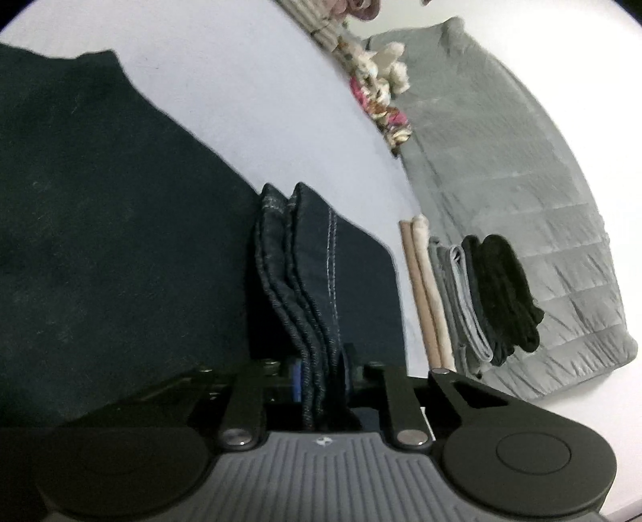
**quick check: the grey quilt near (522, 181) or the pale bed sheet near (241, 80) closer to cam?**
the pale bed sheet

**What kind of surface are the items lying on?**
A pale, cloth-covered surface, likely a bed

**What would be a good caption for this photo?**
A gripper reaches toward folded dark fabric while sorting laundry.

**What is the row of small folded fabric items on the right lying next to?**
The row of small folded items lies next to a grey quilted cover.

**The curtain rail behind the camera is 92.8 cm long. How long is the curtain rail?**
92.8 cm

